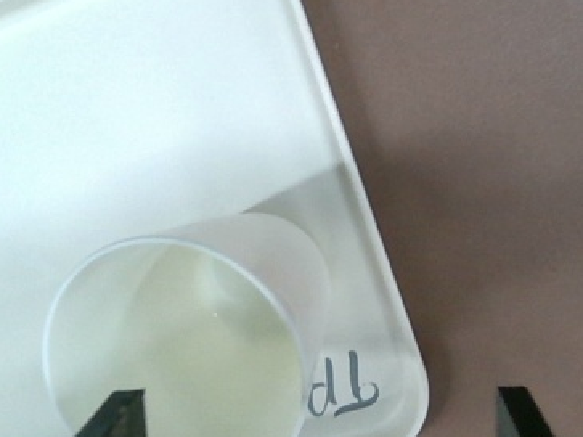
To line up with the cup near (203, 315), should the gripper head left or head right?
left
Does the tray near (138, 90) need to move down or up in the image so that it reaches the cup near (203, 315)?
down
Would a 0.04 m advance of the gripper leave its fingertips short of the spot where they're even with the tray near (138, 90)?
Yes.
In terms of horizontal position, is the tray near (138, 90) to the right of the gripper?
No.
